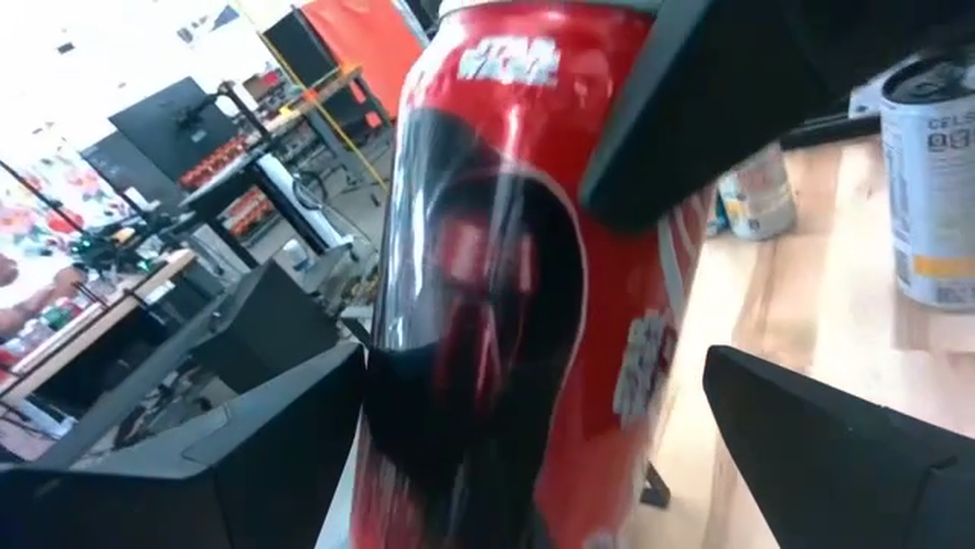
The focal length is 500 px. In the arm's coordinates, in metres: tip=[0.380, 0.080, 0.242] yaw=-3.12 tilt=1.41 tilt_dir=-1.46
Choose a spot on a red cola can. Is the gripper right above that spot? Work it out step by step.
Red cola can: pixel (529, 305)
Going straight down, the gripper lands at: (537, 365)
Offset right in the image: about 0.010 m
Offset up in the image: about -0.018 m (measured parallel to the ground, though from here the point appears above the landing spot)
Image right, in the arm's axes = (cos(yaw), sin(yaw)) = (cos(-3.12), sin(-3.12)) = (-1.000, -0.022)
Image up, in the arm's axes = (-sin(yaw), cos(yaw)) = (0.022, -1.000)
Move = offset right * image right + offset up * image up = 0.010 * (-1.000, -0.022) + (-0.018) * (0.022, -1.000) = (-0.010, 0.018) m
New position = tip + move = (0.380, 0.080) + (-0.010, 0.018) = (0.370, 0.098) m
Distance to move = sqrt((-0.010)^2 + 0.018^2) = 0.021 m
Lined up (within 0.02 m)? 0.021 >= 0.02, so no
